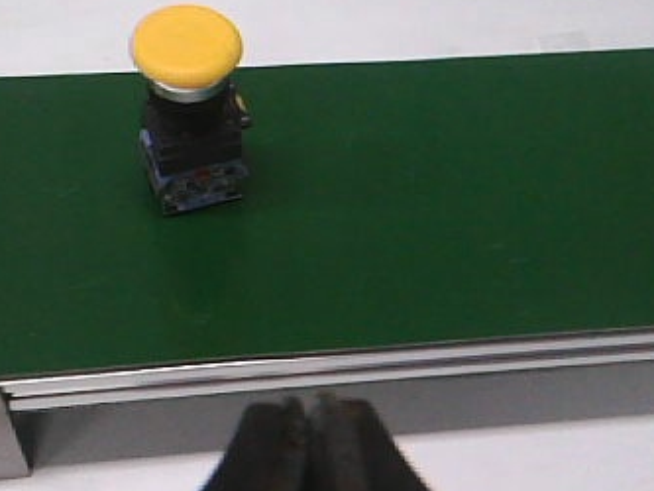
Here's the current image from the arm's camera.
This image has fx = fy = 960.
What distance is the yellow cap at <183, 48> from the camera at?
I'd say 32.3 cm.
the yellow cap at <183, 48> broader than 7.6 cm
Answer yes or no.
No.
